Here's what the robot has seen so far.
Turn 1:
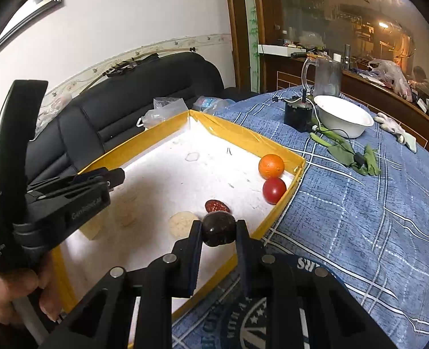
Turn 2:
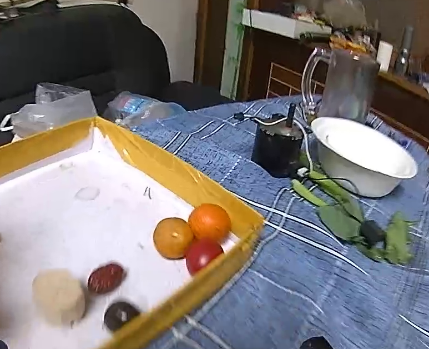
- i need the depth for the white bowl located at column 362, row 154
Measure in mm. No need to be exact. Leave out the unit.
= 450
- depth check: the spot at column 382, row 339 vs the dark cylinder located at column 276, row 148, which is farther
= dark cylinder located at column 276, row 148
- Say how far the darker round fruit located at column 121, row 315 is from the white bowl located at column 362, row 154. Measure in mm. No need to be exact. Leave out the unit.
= 388
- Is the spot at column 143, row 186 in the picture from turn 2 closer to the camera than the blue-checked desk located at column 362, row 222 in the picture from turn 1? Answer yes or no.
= no
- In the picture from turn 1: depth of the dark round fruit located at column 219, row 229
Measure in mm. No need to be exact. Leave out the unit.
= 109
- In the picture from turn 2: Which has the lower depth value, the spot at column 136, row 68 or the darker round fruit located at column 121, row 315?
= darker round fruit located at column 121, row 315
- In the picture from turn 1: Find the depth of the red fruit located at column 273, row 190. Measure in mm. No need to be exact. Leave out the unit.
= 192
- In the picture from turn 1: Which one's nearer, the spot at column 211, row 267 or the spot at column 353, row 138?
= spot at column 211, row 267
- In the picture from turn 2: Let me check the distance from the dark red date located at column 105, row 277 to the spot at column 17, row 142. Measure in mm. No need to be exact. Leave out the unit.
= 175
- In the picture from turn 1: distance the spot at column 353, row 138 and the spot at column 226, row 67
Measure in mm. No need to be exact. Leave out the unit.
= 1338
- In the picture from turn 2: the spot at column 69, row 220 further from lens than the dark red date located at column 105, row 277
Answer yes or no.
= yes
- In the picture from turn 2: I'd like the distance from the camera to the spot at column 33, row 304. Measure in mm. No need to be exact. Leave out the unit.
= 199
